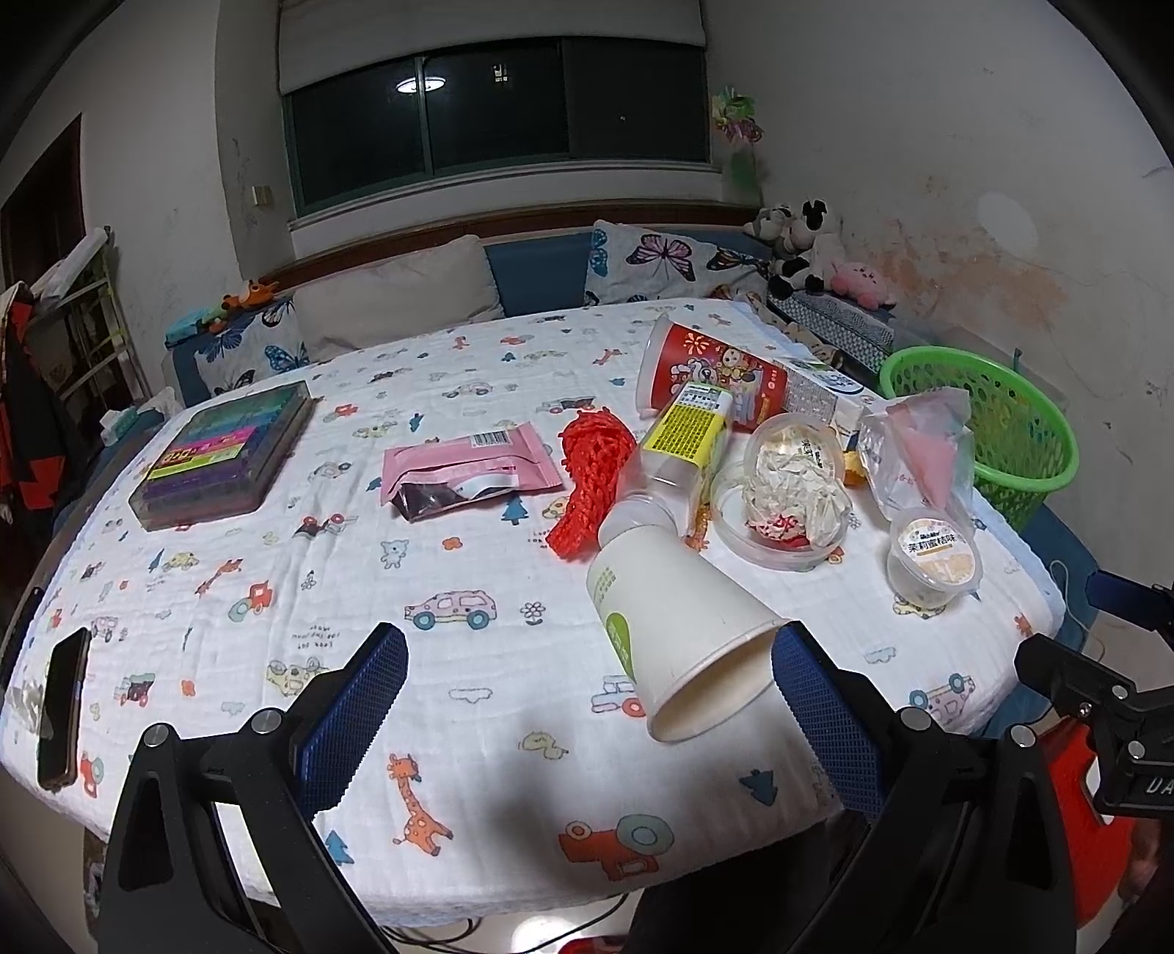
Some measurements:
**Question:** If you cropped inward from the right edge of this photo, which would be cut off first, the white paper cup @ (690, 637) or the pink wrapper @ (425, 478)?
**Answer:** the white paper cup

**Question:** If the pink wrapper @ (425, 478) were moved to the other side of the white paper cup @ (690, 637), which way would it travel in the picture, right or left?
**Answer:** right

